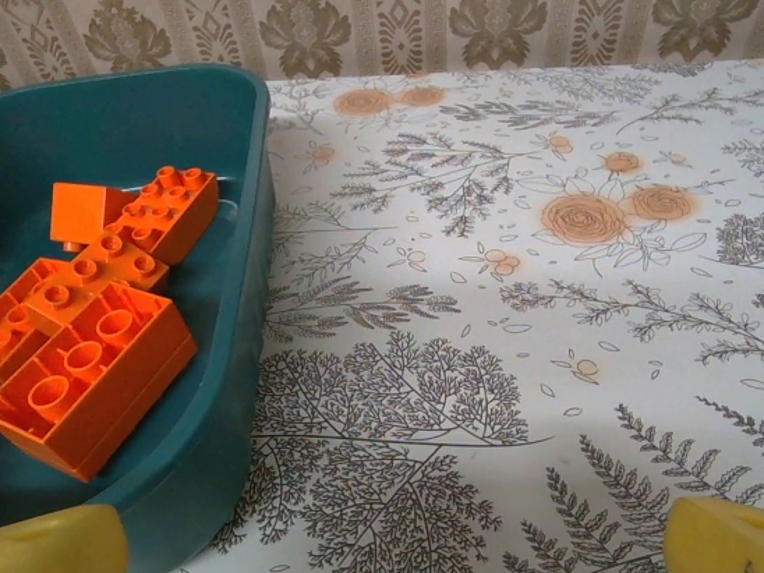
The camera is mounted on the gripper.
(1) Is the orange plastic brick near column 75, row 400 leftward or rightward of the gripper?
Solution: Left.
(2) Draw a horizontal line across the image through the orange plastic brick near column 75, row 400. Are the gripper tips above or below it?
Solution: Below.
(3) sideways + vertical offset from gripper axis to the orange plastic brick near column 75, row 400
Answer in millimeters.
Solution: 106 mm to the left, 30 mm down.
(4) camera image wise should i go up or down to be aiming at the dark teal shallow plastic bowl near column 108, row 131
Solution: Up.
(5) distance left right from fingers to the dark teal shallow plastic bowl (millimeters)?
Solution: 149 mm to the left.
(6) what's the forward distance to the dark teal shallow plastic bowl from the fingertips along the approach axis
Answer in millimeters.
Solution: 235 mm.
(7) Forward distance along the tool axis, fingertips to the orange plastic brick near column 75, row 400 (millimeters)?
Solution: 84 mm.
